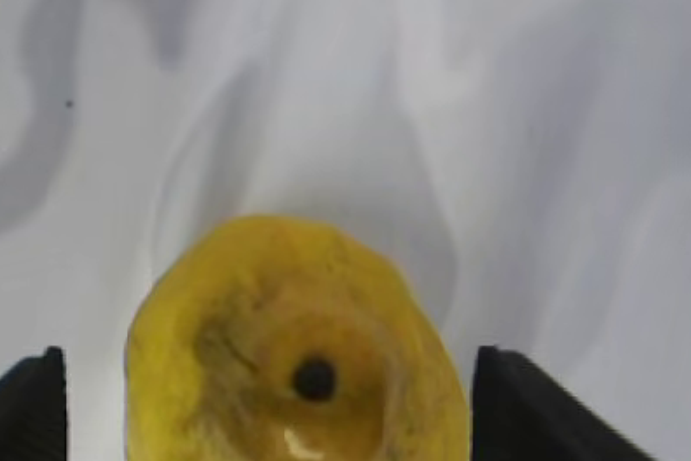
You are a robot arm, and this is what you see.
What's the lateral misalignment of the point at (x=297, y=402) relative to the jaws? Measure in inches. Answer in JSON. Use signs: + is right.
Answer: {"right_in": 0.2}
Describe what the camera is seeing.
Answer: A rounded yellow object, which looks like a fruit or vegetable with a dark spot in a hollow, sits at the bottom of the view. It rests on a pale, creased surface with soft shadows. Dark gripper fingers show at the lower left and lower right corners.
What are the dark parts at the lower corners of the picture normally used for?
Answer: They look like gripper fingers, which are used to grasp and hold objects.
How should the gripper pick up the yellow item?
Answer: Close the fingers gently on its opposite sides, using only light pressure in case it is soft and bruises.
